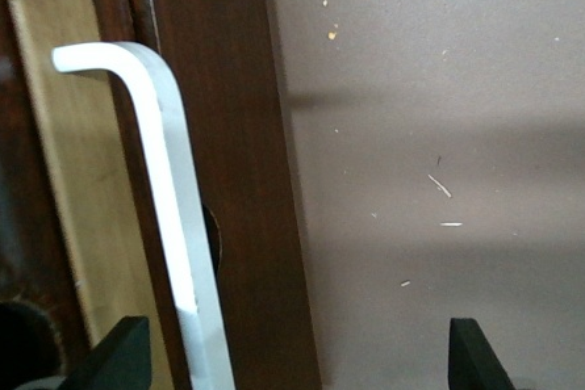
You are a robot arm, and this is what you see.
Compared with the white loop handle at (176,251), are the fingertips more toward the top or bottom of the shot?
Bottom
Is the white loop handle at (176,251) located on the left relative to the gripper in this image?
Yes
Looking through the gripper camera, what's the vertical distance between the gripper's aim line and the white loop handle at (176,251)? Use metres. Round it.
Up: 0.03 metres
